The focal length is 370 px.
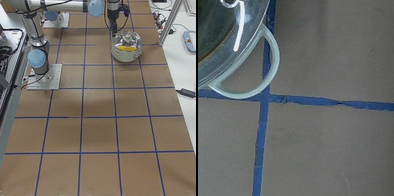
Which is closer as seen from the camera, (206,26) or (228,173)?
(206,26)

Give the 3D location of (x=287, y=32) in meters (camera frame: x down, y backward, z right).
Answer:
(-0.077, -0.440, -0.010)

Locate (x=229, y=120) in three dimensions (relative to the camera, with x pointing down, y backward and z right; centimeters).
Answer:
(2.7, -44.1, -7.8)

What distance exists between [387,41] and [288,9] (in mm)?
124

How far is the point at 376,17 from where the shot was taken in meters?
0.454

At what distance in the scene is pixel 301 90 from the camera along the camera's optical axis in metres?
0.450

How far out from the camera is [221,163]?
44.5cm

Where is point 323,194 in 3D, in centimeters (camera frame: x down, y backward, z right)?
(11.7, -46.9, 3.3)

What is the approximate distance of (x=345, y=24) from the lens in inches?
17.71

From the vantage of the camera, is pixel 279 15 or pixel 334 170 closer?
pixel 279 15

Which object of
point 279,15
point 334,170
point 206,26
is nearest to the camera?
point 206,26

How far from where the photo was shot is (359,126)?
0.466m

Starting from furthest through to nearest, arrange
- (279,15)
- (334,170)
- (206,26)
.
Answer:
(334,170) → (279,15) → (206,26)

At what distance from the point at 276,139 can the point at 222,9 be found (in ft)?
0.557

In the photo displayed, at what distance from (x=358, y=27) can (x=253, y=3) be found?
0.183 meters

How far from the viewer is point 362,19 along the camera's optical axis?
1.483 ft

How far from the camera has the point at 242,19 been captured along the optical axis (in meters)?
0.305

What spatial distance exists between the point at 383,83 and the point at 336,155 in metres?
0.103

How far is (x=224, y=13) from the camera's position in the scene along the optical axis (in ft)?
1.195

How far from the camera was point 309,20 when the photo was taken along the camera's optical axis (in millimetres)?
442

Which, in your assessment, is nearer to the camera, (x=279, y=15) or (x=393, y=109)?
(x=279, y=15)

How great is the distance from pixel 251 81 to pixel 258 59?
28 millimetres

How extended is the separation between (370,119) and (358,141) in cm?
3.1
